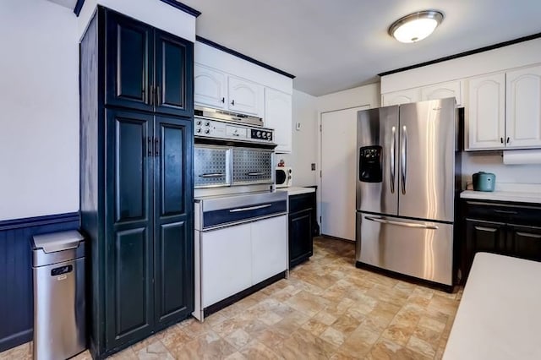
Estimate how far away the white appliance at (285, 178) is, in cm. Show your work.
Edges: (283, 166), (283, 187)
Physical span ≈ 29.4 cm
Apparent span = 187 - 166 = 21 px
Focal length ≈ 260 px
Distance = focal length × physical span / apparent span = 260 × 29.4 / 21 = 364.0 cm
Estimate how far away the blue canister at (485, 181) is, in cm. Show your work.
Edges: (472, 181), (495, 181)
Physical span ≈ 25.3 cm
Apparent span = 495 - 472 = 23 px
Distance = focal length × physical span / apparent span = 260 × 25.3 / 23 = 286.0 cm
